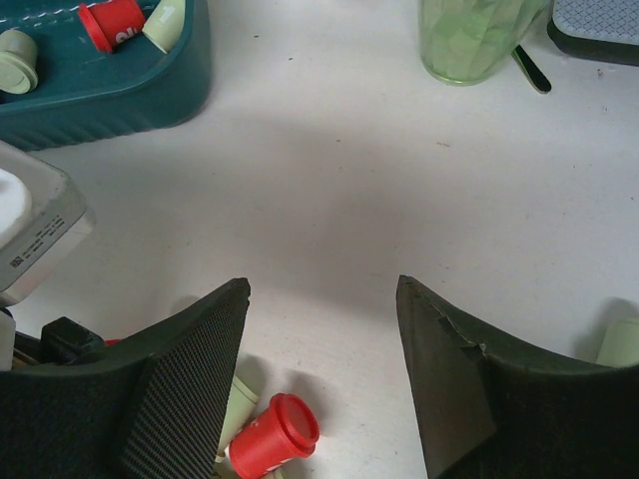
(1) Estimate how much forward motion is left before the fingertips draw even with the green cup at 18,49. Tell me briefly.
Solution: 22.6 cm.
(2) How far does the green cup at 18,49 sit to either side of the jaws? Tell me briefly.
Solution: Something like 23.0 cm to the left.
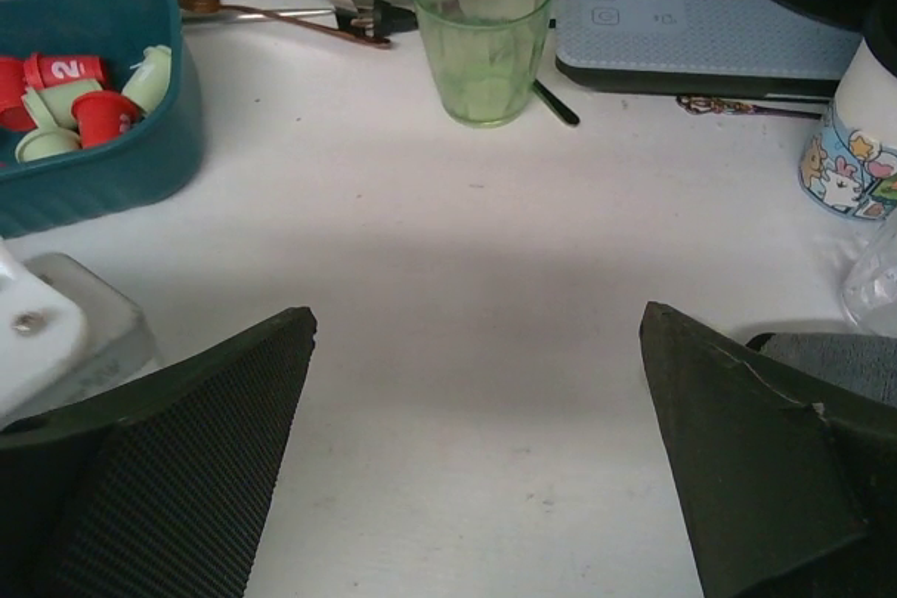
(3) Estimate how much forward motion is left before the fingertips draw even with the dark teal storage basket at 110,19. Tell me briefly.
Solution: 29.8 cm.
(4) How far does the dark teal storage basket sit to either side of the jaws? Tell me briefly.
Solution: Something like 25.0 cm to the left.
